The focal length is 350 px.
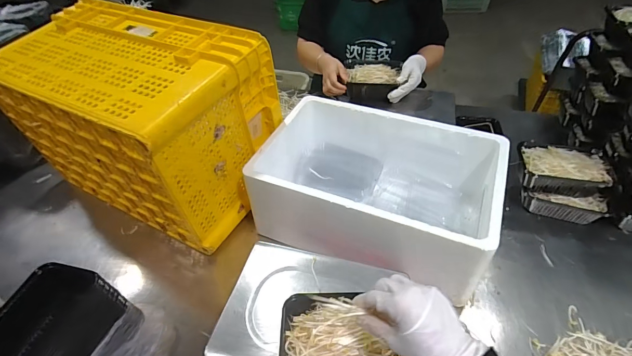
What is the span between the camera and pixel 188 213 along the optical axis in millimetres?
688

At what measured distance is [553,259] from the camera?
747mm

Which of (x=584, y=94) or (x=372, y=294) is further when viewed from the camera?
(x=584, y=94)

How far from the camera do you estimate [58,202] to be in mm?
1017

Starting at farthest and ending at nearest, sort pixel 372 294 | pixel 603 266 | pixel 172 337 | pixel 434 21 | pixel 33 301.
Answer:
pixel 434 21, pixel 603 266, pixel 172 337, pixel 33 301, pixel 372 294

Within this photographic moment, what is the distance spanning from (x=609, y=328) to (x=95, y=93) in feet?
3.344

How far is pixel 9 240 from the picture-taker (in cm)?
85.7

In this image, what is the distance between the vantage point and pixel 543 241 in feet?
2.558

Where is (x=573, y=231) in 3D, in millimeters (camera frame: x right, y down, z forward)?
(596, 124, 806)

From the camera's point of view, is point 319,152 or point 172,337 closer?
point 172,337

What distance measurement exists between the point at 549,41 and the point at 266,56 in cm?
224.2

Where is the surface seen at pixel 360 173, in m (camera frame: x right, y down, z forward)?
(0.114, -0.011, 0.883)

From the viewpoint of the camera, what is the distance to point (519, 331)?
2.119ft

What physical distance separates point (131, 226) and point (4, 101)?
0.371 metres

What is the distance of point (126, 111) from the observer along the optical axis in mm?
564

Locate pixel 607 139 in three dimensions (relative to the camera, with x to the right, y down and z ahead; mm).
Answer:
(713, -95, 852)

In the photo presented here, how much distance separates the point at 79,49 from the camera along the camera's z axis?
720 mm

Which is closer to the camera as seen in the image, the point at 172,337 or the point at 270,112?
the point at 172,337

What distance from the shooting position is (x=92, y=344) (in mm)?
512

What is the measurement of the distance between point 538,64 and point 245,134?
7.030ft

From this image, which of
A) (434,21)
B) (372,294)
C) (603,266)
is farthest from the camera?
(434,21)

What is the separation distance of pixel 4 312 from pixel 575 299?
3.198 feet

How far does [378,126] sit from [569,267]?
507 mm
